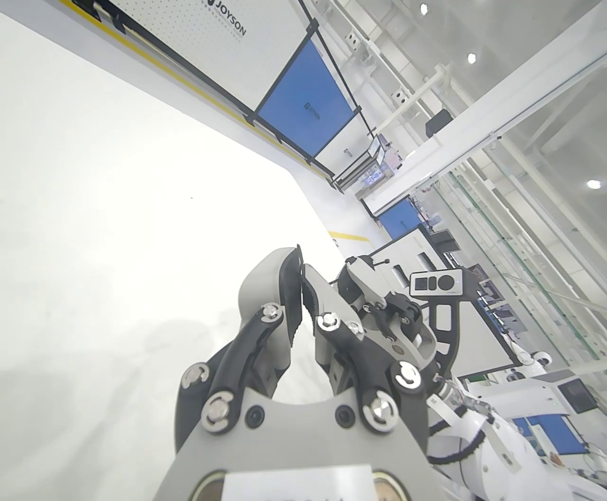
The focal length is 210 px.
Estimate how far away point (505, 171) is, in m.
3.640
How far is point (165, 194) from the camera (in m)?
0.267
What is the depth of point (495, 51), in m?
2.932
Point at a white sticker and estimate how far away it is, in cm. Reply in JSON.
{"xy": [335, 482], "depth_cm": 5.4}
